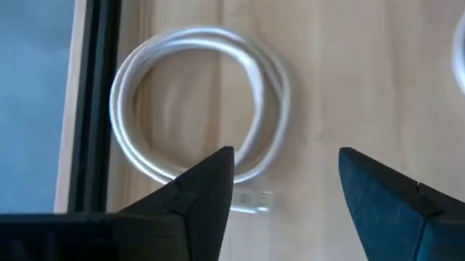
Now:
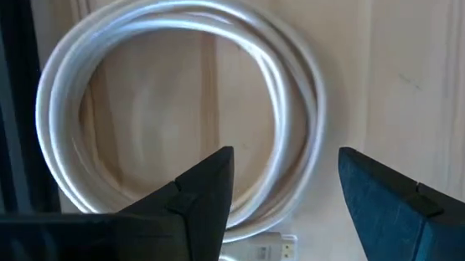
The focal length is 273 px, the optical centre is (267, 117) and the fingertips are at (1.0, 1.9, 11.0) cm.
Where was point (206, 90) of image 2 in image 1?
[213, 86]
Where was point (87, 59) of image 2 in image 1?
[142, 65]
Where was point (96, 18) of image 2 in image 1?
[150, 42]
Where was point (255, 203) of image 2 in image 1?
[237, 158]
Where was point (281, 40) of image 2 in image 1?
[261, 55]
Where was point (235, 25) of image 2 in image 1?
[233, 46]
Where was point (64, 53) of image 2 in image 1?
[128, 63]
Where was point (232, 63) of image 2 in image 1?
[230, 69]
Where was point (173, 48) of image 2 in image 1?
[195, 60]
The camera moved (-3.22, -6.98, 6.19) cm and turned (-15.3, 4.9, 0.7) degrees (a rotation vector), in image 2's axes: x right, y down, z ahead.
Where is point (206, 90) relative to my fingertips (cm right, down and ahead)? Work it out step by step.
Same point in image 1: (213, 86)
Lens distortion: small
With the camera's turn undone = (213, 86) rotated by (15.3, -4.9, -0.7) degrees = (182, 7)
Shift in y = 7 - 90 = -83 px
Pixels from centre = 7 - 117 = -110 px
Depth = (focal length × move down - pixels from centre × move ahead) / shift = (273 × (-6.98) - (-110) × 6.19) / (-83) = (-1905.54 - (-680.9)) / (-83) = -1224.64 / (-83) = 14.8 cm
Right of the camera = (x - centre x) × depth / focal length = (206 - 267) × 14.8 / 273 = -3.3 cm
Down from the camera = (y - centre y) × depth / focal length = (90 - 117) × 14.8 / 273 = -1.5 cm
From the fingertips = (right, down, depth) - fingertips = (-3.3, -1.5, 14.8) - (1.0, 1.9, 11.0) = (-4.3, -3.4, 3.8) cm
Between the fingers? no
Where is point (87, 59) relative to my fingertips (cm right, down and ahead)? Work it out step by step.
Same point in image 1: (142, 65)
Lens distortion: small
With the camera's turn undone = (142, 65) rotated by (15.3, -4.9, -0.7) degrees = (97, -19)
Shift in y = -19 - 59 = -78 px
Pixels from centre = -19 - 117 = -136 px
Depth = (focal length × move down - pixels from centre × move ahead) / shift = (273 × (-6.98) - (-136) × 6.19) / (-78) = (-1905.54 - (-841.84)) / (-78) = -1063.7 / (-78) = 13.6 cm
Right of the camera ≈ -9.1 cm
Down from the camera ≈ -2.9 cm
From the fingertips = (right, down, depth) - fingertips = (-9.1, -2.9, 13.6) - (1.0, 1.9, 11.0) = (-10.1, -4.8, 2.6) cm
Between the fingers? no
